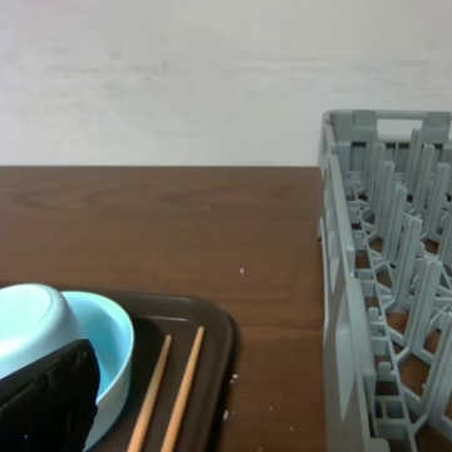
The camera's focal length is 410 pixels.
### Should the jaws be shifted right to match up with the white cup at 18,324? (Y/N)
N

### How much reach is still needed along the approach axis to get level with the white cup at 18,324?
3.9 inches

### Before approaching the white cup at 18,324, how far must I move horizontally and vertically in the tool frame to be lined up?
left by 5.6 inches, then down by 2.5 inches

